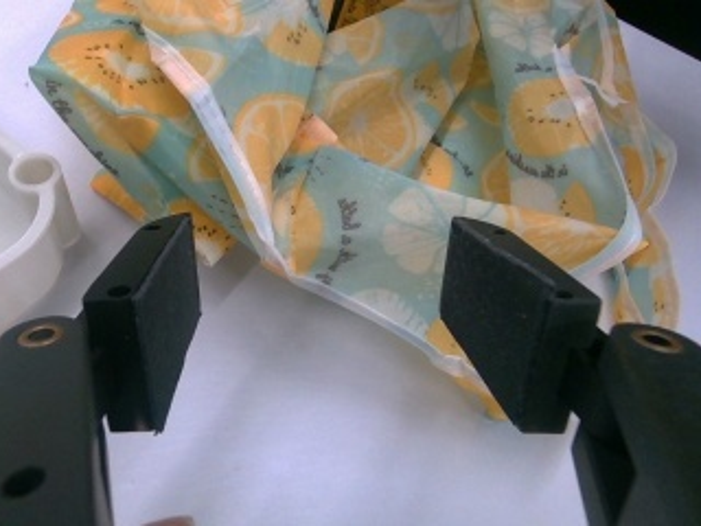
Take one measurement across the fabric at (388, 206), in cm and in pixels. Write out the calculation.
True size ≈ 23.5 cm
Edge pixels: (121, 206), (651, 206)
Apparent size = 651 − 121 = 530 px
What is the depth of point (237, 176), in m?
0.147
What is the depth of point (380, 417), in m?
0.181
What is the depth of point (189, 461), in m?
0.161
